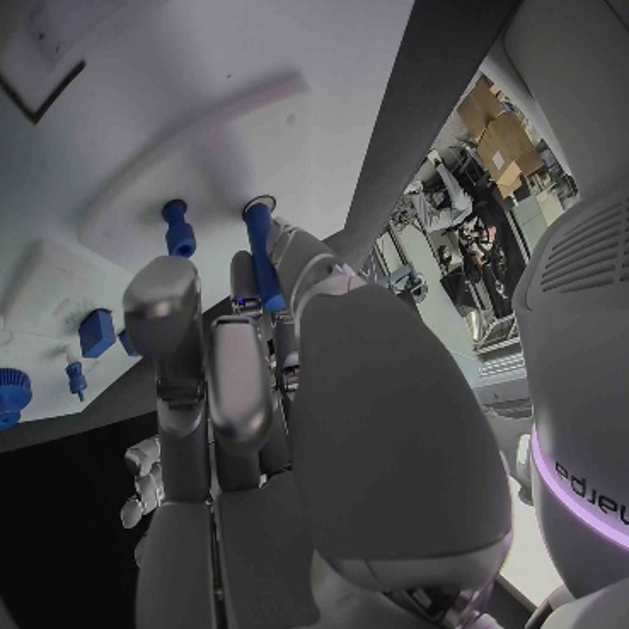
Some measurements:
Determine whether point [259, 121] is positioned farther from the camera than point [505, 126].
No
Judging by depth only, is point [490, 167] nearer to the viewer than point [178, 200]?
No
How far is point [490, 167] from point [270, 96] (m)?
2.189 metres
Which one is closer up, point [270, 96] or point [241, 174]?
Point [270, 96]
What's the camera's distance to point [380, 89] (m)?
0.102 metres
